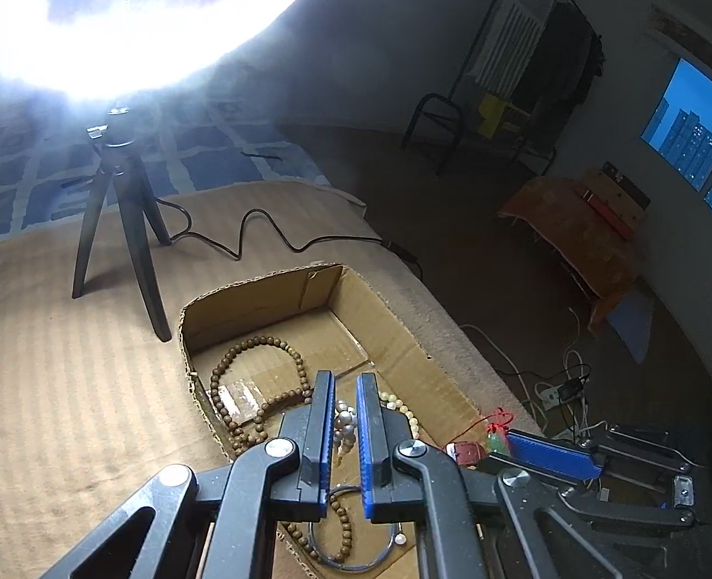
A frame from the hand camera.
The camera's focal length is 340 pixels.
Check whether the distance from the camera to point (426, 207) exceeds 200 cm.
No.
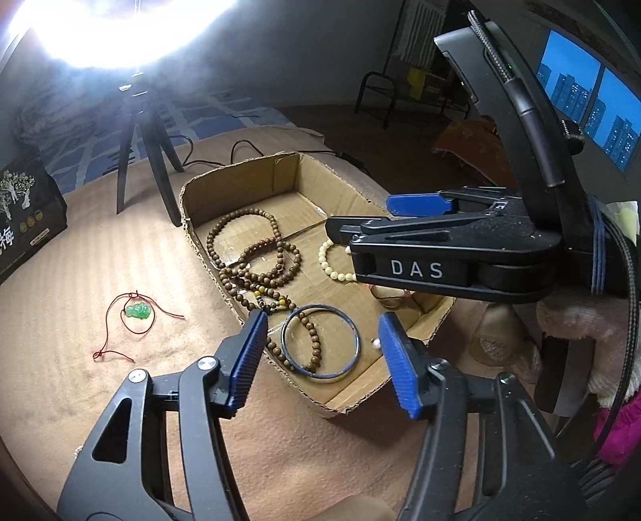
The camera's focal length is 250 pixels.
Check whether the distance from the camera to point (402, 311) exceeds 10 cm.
Yes.
